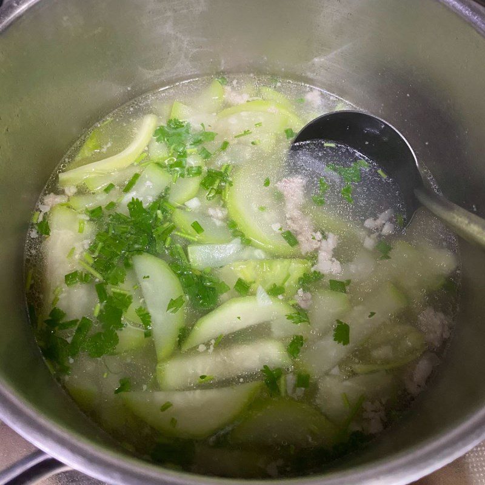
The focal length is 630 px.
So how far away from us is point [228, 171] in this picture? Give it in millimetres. 361
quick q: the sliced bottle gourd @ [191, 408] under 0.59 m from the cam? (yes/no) yes
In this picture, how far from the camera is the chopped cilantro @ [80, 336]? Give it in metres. 0.315
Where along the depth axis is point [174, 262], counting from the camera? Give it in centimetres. 33.2
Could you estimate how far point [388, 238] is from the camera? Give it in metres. 0.352
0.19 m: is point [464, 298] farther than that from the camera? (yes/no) yes
